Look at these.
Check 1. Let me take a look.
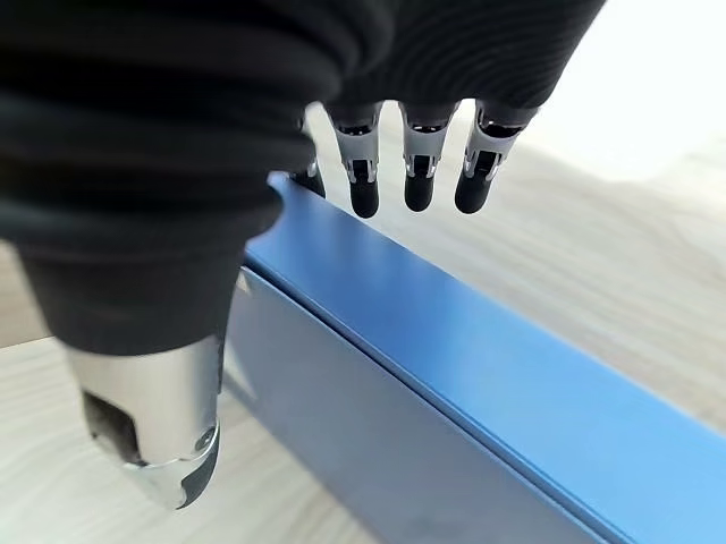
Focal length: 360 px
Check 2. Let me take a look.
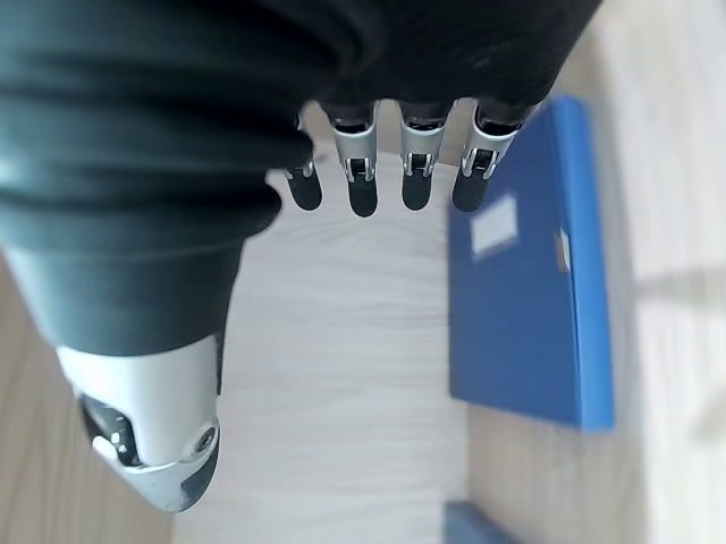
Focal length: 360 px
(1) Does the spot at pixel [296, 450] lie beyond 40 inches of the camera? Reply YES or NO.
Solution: NO
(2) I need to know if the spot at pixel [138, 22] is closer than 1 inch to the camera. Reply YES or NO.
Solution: NO
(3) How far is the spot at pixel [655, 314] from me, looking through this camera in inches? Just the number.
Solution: 11.9
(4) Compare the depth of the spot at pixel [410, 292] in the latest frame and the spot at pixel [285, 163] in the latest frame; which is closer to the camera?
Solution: spot at pixel [285, 163] in the latest frame
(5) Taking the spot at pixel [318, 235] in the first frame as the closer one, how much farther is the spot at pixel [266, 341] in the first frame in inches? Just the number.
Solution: 1.1
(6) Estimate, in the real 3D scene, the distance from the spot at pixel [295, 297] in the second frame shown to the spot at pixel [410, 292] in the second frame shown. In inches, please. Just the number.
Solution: 6.8
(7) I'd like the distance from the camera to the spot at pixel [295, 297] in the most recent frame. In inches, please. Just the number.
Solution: 19.3
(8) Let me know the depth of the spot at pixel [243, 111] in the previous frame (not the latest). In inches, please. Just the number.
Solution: 1.9
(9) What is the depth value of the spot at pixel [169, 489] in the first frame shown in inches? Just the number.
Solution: 3.2
